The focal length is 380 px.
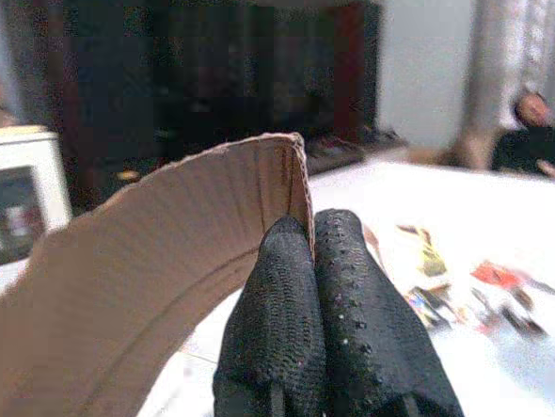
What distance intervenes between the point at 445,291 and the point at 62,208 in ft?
2.988

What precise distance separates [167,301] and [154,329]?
0.59 inches

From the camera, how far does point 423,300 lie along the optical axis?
0.410 meters

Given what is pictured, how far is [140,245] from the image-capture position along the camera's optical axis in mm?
141

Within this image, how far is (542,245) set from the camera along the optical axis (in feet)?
1.926

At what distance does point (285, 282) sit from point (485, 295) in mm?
442

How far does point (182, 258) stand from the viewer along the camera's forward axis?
0.507 ft

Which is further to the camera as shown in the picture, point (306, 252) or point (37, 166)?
point (37, 166)

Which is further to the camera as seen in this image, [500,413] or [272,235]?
[500,413]

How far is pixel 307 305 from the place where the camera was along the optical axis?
62 mm

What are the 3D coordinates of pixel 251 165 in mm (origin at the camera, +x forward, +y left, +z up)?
(122, 8, 14)

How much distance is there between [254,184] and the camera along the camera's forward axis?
0.421ft

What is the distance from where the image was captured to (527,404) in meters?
0.300

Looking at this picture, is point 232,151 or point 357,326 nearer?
point 357,326

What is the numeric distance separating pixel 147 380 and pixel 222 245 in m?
0.075

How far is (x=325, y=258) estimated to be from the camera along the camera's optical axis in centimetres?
7.5

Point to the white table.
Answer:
(499, 213)

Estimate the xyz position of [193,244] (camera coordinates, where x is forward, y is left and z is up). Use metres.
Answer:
(0.150, 0.033, -0.014)
